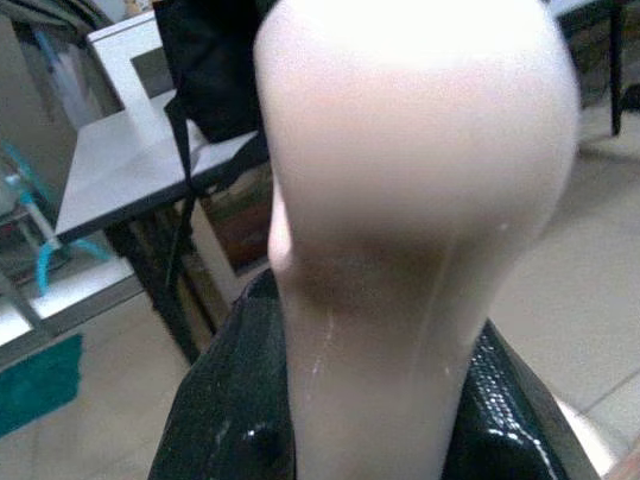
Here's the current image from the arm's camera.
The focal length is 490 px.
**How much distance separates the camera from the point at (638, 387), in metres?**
0.865 meters

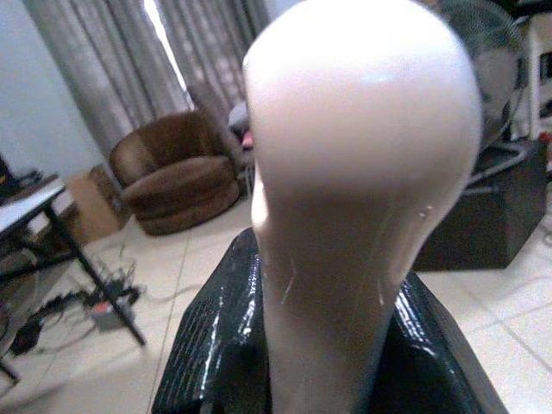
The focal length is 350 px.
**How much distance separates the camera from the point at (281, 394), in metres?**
0.061 meters

